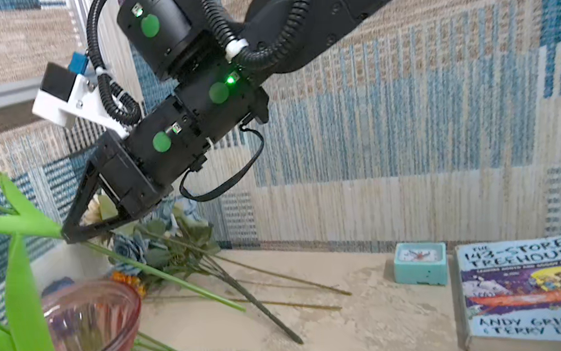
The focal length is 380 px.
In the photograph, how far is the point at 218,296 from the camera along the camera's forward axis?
0.584 metres

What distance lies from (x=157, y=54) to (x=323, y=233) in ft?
1.761

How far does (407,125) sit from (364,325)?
0.303 meters

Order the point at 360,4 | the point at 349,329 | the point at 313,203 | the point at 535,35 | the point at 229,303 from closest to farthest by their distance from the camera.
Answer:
the point at 360,4 → the point at 349,329 → the point at 229,303 → the point at 535,35 → the point at 313,203

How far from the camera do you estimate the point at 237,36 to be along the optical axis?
29.8 cm

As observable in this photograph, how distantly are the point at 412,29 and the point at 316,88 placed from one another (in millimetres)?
144

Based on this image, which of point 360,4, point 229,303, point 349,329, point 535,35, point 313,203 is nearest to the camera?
point 360,4

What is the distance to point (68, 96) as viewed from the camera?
0.300m

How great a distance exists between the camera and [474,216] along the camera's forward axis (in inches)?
27.24

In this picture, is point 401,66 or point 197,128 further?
point 401,66

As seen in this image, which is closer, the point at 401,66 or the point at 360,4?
the point at 360,4

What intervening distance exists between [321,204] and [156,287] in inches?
13.32

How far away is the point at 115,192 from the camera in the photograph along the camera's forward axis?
288 millimetres

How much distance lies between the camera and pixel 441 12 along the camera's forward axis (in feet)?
2.027

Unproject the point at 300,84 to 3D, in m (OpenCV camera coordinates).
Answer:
(0.024, -0.140, 0.694)

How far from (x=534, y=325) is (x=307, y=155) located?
0.382 m

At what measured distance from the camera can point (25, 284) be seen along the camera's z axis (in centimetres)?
16.9

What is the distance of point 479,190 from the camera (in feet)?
2.225

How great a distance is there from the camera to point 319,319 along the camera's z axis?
0.530 meters

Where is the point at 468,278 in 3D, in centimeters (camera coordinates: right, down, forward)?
(22.3, 12.5, 55.2)

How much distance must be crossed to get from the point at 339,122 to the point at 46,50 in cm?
54.8

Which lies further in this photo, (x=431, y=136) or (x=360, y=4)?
(x=431, y=136)

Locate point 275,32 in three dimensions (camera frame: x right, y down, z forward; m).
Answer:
(-0.007, -0.091, 0.283)
